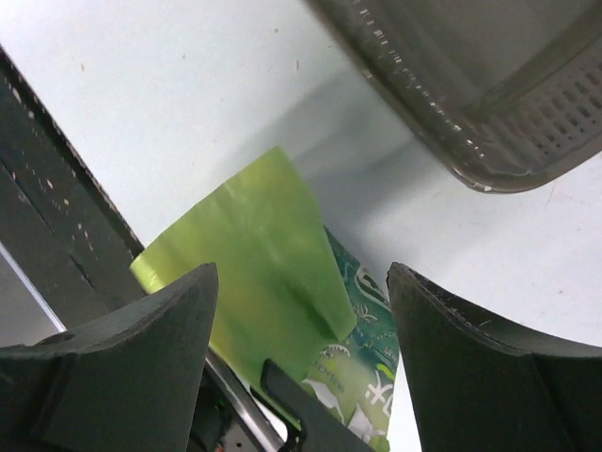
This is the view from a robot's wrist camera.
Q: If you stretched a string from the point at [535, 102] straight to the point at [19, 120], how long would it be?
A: Approx. 0.505 metres
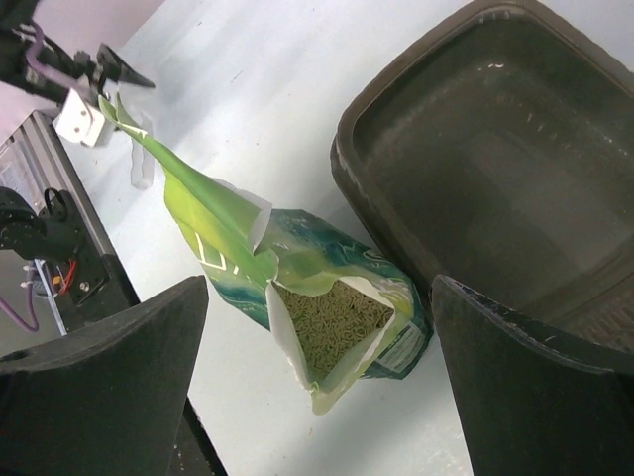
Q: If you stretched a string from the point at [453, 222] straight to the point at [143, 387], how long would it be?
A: Approx. 0.381 metres
